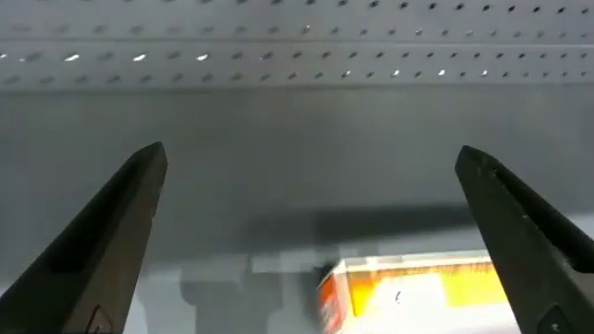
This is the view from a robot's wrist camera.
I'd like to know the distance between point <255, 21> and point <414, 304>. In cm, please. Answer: 23.2 cm
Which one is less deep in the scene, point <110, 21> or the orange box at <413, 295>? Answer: the orange box at <413, 295>
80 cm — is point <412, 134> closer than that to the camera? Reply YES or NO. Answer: YES
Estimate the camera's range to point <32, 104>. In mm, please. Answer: 306 mm
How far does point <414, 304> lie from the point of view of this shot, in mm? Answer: 210 mm
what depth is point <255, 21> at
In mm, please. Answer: 300 mm
